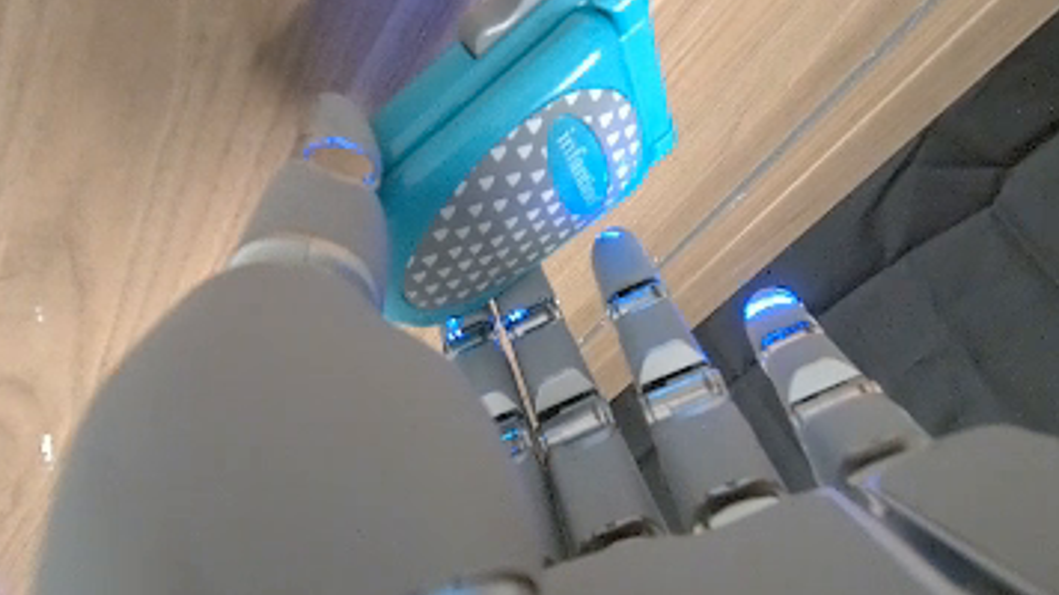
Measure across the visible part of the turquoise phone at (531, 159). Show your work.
Physical span: about 4.3 cm
Edges: (432, 64), (595, 220)
Span in pixels = sqrt((595 - 432)^2 + (220 - 64)^2) = 226 px
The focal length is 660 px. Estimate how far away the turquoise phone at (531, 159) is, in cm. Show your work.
Distance from the camera = focal length * physical span / span in pixels = 660 * 4.3 / 226 = 12.6 cm
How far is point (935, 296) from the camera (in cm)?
70.3
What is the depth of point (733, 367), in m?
0.817
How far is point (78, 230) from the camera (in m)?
0.184
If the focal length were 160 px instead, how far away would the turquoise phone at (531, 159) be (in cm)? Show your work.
Distance from the camera = focal length * physical span / span in pixels = 160 * 4.3 / 226 = 3.0 cm
